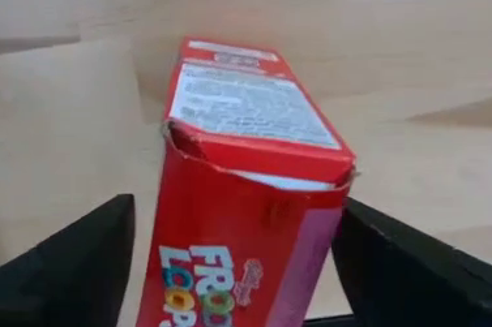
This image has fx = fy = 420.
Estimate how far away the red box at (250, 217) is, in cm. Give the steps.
Physical size ≈ 3.8 cm
Opposite edges: (159, 204), (334, 230)
Size in the image = √((334 − 159)² + (230 − 204)²) = 177 px
Depth = focal length × physical size / size in the image = 420 × 3.8 / 177 = 9.0 cm
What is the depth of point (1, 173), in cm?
22.7
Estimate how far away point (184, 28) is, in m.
0.20
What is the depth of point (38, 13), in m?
0.20
